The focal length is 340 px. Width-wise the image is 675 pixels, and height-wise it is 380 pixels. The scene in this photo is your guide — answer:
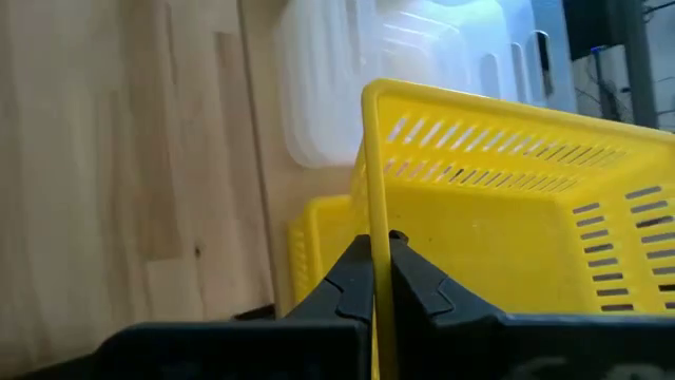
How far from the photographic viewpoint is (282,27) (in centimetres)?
25.2

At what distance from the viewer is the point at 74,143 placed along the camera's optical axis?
0.310 metres

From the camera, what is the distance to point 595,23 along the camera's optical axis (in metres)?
2.448

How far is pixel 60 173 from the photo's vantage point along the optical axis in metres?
0.303

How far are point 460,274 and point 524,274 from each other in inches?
1.57

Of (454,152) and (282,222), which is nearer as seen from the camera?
(454,152)

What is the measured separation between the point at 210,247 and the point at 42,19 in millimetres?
257

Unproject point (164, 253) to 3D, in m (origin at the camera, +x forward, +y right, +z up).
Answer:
(0.346, -0.182, -0.063)

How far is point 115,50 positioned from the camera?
333 millimetres

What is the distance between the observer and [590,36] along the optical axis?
8.164 ft

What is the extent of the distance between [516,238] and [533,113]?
0.075 m

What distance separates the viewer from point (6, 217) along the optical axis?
28.2 cm

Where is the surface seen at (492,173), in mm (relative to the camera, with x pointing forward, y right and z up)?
(175, 77, 9)

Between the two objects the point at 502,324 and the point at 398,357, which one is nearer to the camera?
the point at 502,324

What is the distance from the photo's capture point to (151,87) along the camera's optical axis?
34.9 cm

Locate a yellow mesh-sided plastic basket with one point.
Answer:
(496,201)

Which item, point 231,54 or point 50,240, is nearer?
point 50,240

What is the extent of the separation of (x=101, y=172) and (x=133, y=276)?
103mm
